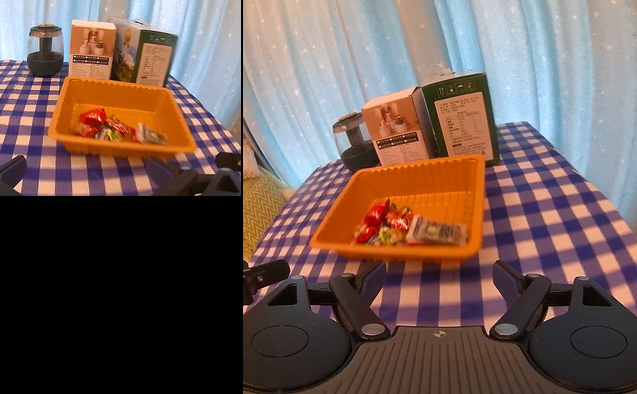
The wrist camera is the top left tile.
How distant is the orange plastic tray at pixel column 65, row 104 from the taller green carton at pixel column 151, row 55 in centimeters?
27.2 cm.

Compute the depth of the orange plastic tray at pixel column 65, row 104 in camera coordinates. [centimeters]
36.6 cm.

Is the taller green carton at pixel column 151, row 55 nearer the camera than point column 146, row 130 is?
No.

what is distance of the white carton at pixel column 92, row 50 to the camera
[centimeters]
52.8 cm.

